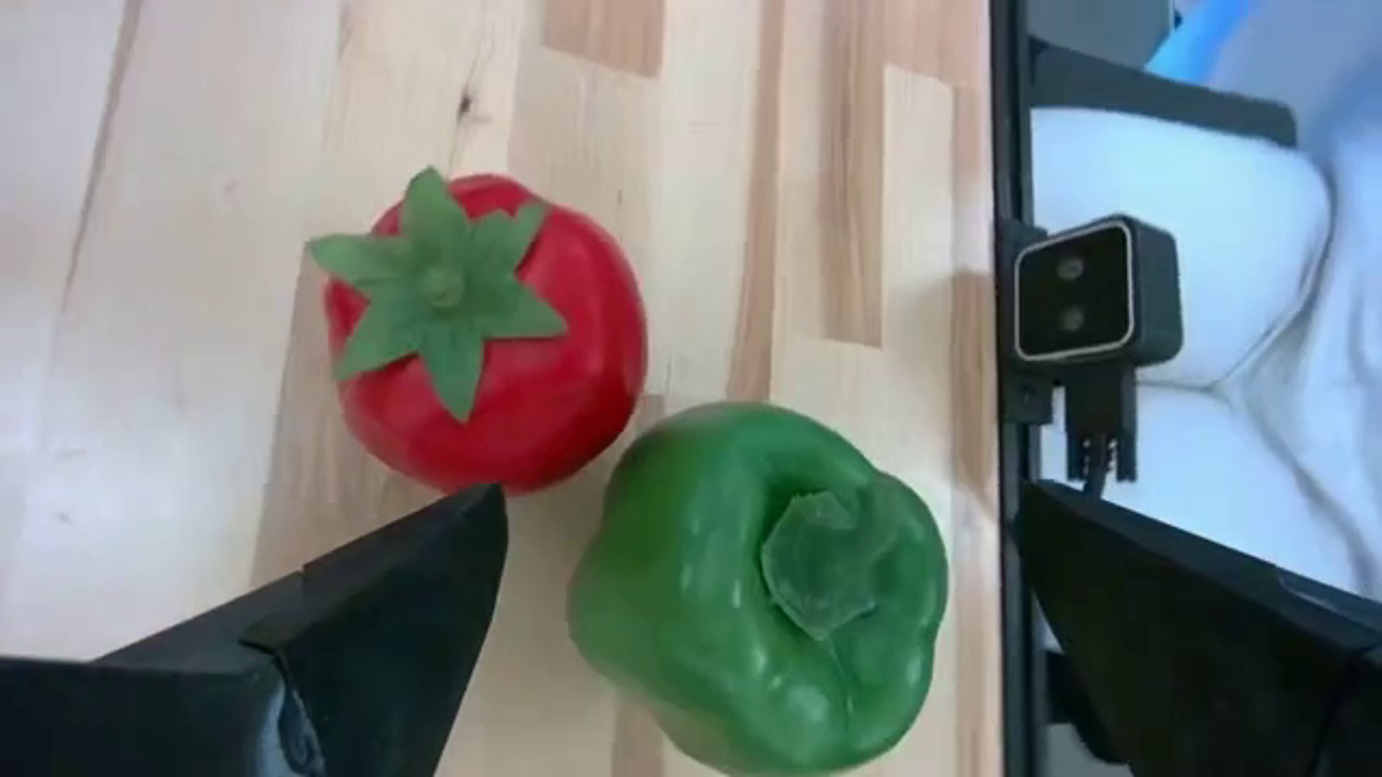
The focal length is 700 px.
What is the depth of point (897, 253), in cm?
24.9
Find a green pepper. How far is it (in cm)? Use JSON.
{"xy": [756, 614], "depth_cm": 12.5}
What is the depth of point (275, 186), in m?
0.171
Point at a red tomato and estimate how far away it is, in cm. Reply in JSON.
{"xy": [558, 389], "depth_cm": 13.4}
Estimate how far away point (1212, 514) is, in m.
0.436
